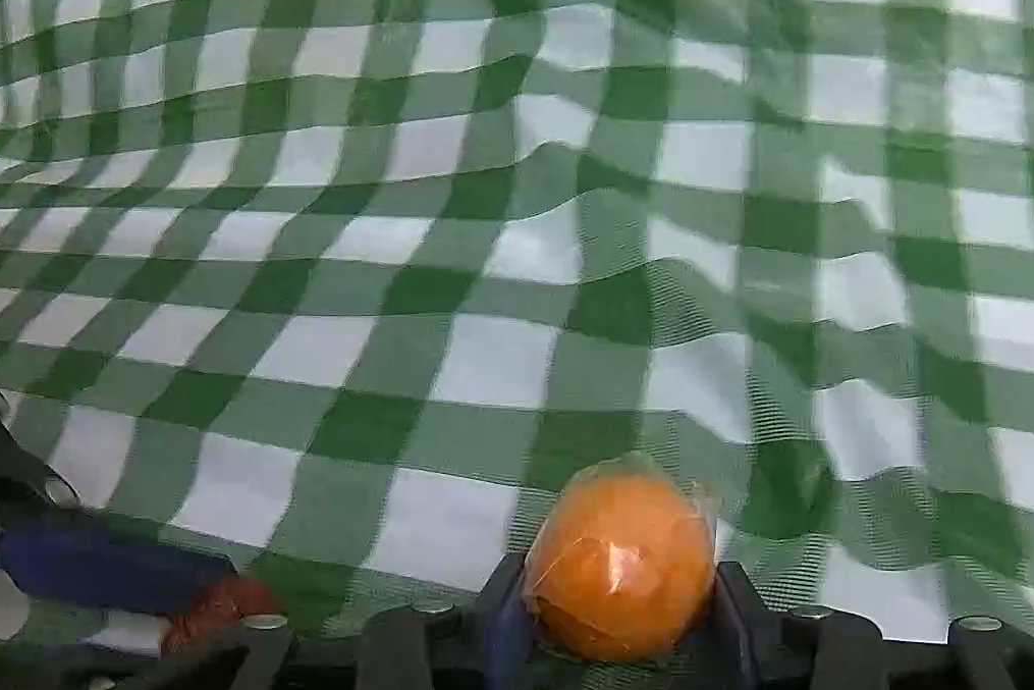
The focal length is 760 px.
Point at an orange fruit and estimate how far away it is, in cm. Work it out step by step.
Position in the image: (621, 559)
Edges: (567, 647), (674, 487)
Apparent size = √((674 - 567)² + (647 - 487)²) = 192 px
Actual size ≈ 3.5 cm
Depth = focal length × actual size / apparent size = 760 × 3.5 / 192 = 13.9 cm
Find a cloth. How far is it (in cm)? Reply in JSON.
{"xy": [933, 140], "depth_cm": 28.4}
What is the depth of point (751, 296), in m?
0.234
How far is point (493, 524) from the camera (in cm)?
18.2
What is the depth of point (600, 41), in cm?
29.7
